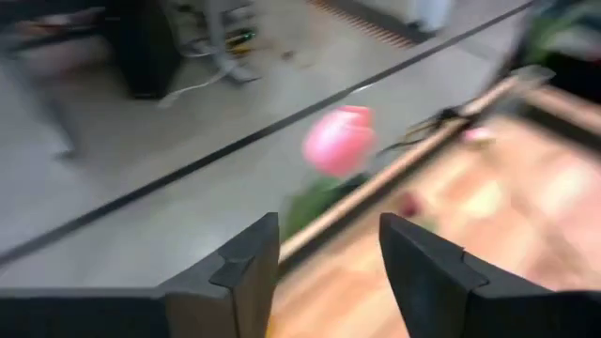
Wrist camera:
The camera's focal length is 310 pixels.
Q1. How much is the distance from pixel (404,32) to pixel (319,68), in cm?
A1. Best guess: 107.2 cm.

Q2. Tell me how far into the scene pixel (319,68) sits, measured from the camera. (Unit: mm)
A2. About 2444 mm.

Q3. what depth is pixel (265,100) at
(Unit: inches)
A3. About 83.9 in from the camera.

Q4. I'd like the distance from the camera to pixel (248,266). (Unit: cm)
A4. Roughly 6.7 cm from the viewpoint.

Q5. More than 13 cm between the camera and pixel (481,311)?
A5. no

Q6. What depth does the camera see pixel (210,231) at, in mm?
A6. The camera is 1436 mm from pixel (210,231).

